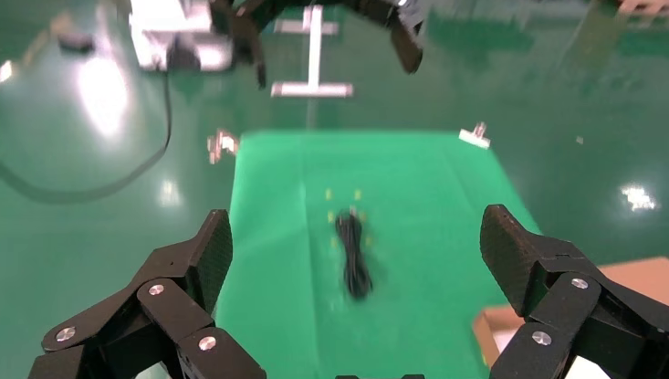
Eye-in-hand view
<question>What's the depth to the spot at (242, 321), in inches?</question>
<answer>The camera is 21.9 inches from the spot at (242, 321).</answer>
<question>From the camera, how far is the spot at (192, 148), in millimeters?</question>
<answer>I'd say 810 millimeters.</answer>
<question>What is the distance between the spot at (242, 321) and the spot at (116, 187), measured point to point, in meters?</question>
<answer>roughly 0.359 meters</answer>
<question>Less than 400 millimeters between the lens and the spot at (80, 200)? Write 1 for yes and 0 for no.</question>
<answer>0</answer>
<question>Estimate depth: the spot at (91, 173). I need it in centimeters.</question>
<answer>The camera is 72.9 centimeters from the spot at (91, 173).</answer>
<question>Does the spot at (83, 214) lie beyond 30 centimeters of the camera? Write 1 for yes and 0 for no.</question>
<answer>1</answer>
